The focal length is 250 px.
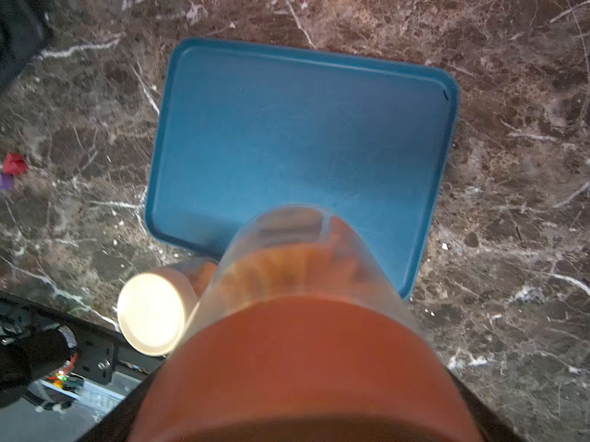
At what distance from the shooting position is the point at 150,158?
0.377 meters

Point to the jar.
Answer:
(294, 260)

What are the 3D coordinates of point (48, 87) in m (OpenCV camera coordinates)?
(-0.398, -0.202, 0.414)

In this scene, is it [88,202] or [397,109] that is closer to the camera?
[397,109]

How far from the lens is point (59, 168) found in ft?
1.349

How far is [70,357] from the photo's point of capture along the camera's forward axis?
382 mm

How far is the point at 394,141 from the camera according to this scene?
0.983 ft

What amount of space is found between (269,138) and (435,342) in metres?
0.321

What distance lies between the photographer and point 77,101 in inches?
15.84

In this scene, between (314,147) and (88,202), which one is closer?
(314,147)

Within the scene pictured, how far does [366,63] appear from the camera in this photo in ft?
0.994

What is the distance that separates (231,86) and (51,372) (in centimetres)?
46.2

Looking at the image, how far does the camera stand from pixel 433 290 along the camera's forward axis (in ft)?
0.974

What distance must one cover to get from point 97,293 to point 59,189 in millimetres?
171

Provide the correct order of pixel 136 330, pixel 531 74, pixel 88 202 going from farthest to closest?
pixel 88 202 > pixel 531 74 > pixel 136 330

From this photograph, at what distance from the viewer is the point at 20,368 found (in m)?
0.318

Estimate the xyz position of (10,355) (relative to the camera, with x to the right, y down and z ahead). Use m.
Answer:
(-0.364, 0.161, 0.320)

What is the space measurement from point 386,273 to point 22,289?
596 mm
